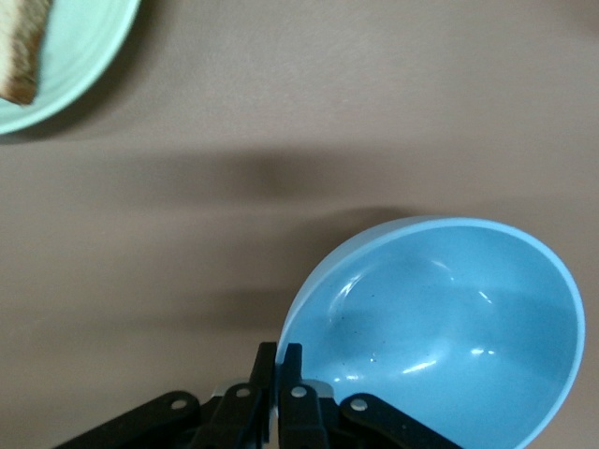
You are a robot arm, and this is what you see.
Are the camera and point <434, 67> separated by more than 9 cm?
yes
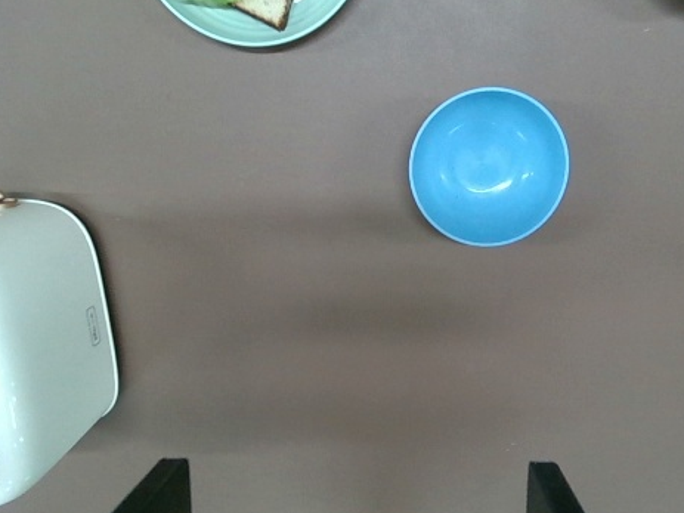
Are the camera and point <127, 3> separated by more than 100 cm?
no
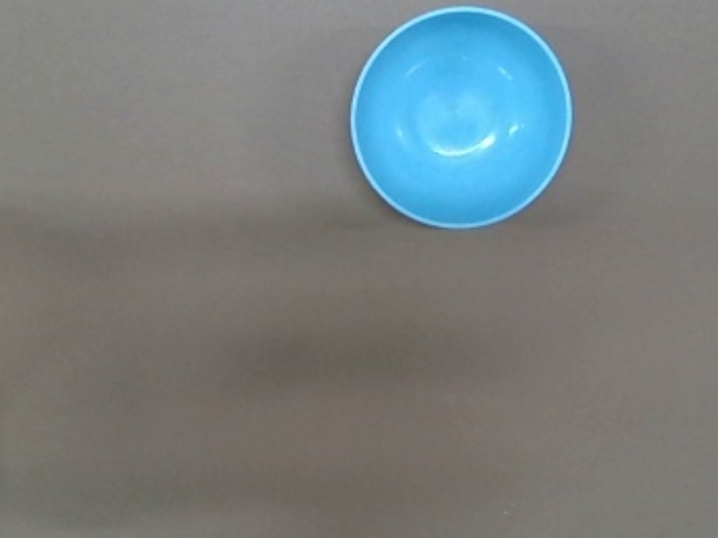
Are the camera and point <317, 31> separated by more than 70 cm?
no
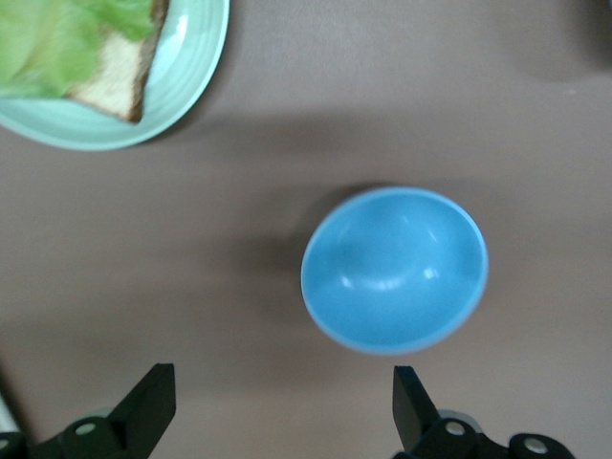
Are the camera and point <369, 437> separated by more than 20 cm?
yes
